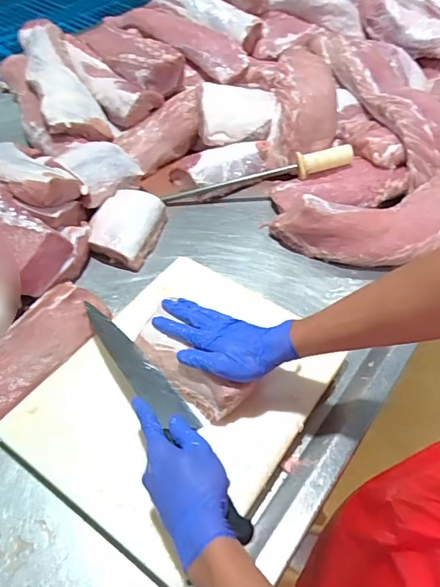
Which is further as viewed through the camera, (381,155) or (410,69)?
(410,69)

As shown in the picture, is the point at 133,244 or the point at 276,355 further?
the point at 133,244

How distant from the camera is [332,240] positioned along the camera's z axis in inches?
29.90

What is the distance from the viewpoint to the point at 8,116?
41.27 inches

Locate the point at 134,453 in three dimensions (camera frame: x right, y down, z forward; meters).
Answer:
(-0.100, 0.187, 0.535)

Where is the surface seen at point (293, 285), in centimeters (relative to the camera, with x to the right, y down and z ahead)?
(12.0, -1.3, 75.1)

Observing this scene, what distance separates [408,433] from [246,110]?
1.190 metres

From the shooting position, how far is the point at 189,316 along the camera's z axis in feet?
1.968

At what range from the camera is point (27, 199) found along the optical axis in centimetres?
71.3

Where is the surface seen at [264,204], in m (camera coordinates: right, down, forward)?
(0.087, -0.171, 0.885)

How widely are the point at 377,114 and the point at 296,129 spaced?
0.527 ft

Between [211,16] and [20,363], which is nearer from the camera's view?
[20,363]

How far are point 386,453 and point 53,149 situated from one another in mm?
1353

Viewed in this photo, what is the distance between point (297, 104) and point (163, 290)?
46.5 cm

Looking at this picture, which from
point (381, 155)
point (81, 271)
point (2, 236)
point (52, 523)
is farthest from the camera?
point (381, 155)

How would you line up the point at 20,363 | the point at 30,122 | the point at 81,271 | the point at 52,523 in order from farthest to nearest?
1. the point at 30,122
2. the point at 81,271
3. the point at 20,363
4. the point at 52,523

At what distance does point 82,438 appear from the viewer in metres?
0.548

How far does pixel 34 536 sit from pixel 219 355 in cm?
28.6

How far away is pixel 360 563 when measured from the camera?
520 millimetres

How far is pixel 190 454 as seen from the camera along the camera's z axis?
1.432 ft

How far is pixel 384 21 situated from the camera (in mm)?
1098

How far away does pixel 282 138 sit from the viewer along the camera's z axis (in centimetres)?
89.3

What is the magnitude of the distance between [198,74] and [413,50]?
20.68 inches
